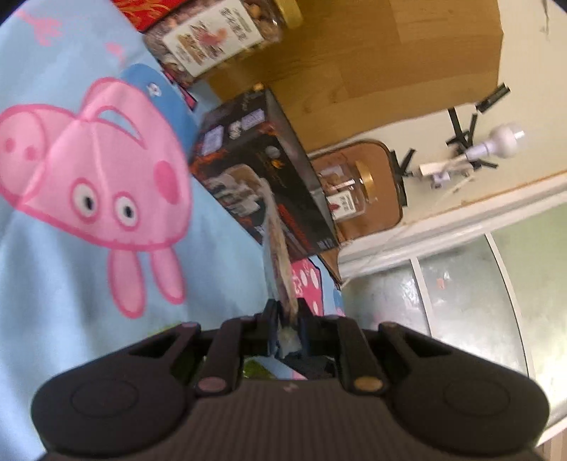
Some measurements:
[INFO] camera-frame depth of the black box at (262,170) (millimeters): 223
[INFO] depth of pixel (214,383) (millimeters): 60
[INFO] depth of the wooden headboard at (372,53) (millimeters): 333
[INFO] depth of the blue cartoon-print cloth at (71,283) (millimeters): 88
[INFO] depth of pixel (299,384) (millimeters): 62
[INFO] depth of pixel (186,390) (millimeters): 56
